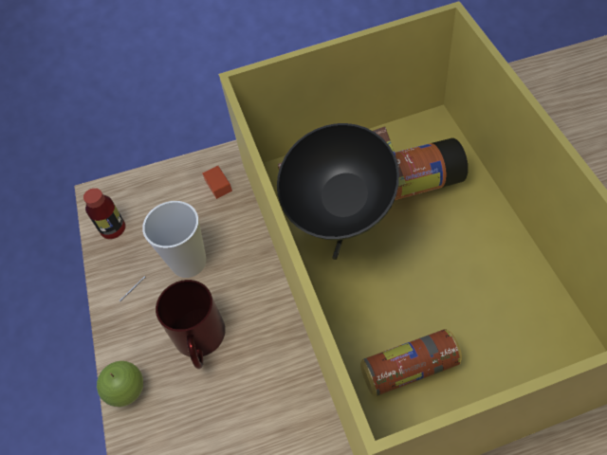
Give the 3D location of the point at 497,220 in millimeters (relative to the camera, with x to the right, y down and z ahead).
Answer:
(316, -12, 1042)

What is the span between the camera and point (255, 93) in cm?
101.5

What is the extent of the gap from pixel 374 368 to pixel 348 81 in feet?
1.557

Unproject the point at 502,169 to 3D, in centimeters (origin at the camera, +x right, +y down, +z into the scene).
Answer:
(32.3, -9.5, 104.0)

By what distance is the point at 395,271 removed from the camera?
3.305 feet

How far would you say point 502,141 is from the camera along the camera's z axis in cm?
100.8

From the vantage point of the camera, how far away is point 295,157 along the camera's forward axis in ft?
3.043

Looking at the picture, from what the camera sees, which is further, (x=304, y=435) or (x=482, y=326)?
(x=482, y=326)

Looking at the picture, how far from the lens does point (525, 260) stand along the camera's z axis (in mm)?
997

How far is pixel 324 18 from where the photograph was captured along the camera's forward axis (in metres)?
2.338

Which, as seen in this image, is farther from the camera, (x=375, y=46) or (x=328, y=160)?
(x=375, y=46)

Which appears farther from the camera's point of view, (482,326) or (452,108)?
(452,108)

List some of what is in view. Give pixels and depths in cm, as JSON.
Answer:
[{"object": "mug", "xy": [187, 313], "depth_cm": 99.9}, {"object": "cup", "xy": [174, 230], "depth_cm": 103.0}, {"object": "bottle", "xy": [103, 213], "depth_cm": 104.0}, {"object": "can", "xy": [411, 362], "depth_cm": 87.0}]

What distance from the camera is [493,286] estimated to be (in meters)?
0.977

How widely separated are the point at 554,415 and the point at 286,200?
0.451 meters

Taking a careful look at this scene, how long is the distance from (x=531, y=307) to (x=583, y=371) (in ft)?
0.929

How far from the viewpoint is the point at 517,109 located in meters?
0.927

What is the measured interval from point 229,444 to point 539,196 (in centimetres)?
57.2
